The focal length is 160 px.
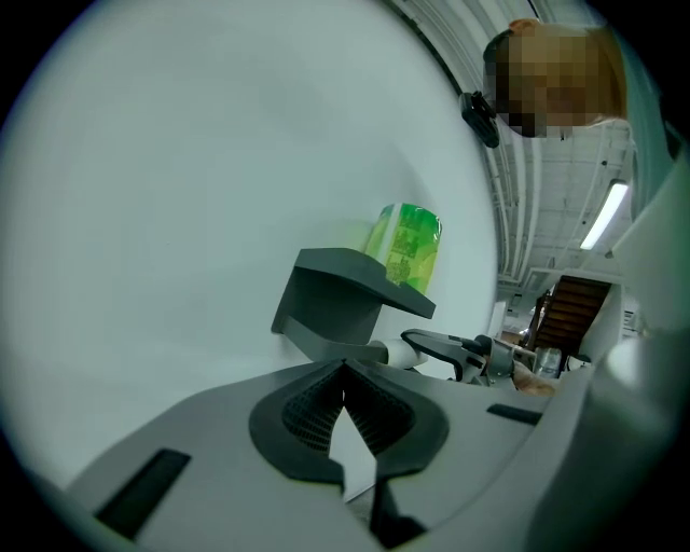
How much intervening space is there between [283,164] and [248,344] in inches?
7.62

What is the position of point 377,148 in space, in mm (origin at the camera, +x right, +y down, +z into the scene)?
(53, -210, 221)

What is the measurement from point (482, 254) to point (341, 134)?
1.119 m

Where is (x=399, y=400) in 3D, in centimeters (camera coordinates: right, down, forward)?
(2.3, 5.3, 5.7)

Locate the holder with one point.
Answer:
(346, 286)

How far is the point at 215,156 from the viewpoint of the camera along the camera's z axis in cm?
10.3

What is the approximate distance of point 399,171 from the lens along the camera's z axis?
258 millimetres

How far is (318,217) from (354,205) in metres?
0.058

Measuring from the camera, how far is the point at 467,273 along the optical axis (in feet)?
2.030

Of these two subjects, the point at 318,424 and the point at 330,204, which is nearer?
the point at 318,424

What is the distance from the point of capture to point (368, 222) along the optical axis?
0.228 meters

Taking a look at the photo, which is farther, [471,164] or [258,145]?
[471,164]

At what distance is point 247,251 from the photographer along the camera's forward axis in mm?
140

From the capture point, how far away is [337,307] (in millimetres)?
214

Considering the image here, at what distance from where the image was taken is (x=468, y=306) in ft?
2.341

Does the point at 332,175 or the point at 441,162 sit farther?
the point at 441,162

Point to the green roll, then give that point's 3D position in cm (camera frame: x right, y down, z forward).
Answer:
(406, 247), at (6.6, -3.2, 16.6)

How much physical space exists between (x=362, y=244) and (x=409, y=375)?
18.0 centimetres

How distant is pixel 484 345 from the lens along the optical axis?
6.61 inches
